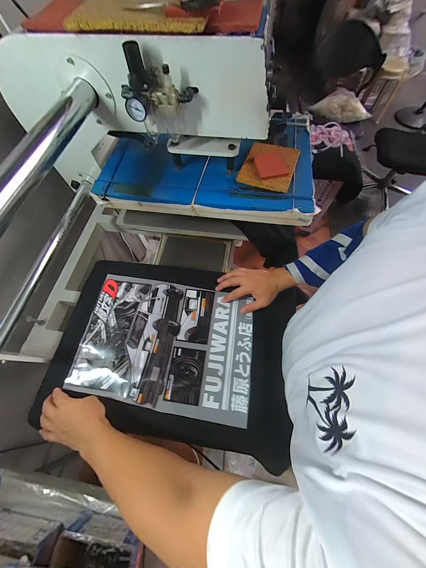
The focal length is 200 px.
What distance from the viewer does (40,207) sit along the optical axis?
68.9cm

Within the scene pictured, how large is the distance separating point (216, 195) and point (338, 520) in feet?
1.885

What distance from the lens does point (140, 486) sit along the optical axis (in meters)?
0.256

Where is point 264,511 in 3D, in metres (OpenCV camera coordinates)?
(0.045, 0.201, 0.179)

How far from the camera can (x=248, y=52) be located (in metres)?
0.364

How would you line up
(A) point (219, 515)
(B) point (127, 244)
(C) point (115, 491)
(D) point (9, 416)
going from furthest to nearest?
(B) point (127, 244), (D) point (9, 416), (C) point (115, 491), (A) point (219, 515)

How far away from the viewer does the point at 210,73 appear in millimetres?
392

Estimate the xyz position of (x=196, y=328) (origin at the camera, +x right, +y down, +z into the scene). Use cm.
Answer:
(-4.2, 11.2, 51.4)

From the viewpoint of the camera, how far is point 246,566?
0.526 feet

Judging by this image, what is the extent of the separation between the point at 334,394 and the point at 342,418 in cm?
2.9

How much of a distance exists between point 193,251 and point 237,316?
0.357 meters

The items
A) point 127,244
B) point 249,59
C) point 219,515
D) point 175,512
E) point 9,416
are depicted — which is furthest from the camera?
point 127,244

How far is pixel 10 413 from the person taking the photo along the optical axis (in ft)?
1.989

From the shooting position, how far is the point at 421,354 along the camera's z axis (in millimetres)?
157

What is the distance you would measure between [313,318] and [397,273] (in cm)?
14.3

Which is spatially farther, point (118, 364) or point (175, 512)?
point (118, 364)

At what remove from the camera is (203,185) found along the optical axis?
55.6 centimetres

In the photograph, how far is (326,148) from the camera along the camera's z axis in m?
1.166

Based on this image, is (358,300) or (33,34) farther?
(33,34)

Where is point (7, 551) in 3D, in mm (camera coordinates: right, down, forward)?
(-411, 534, 406)

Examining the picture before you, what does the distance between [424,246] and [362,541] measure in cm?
22.6

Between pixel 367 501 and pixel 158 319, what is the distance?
18.27 inches
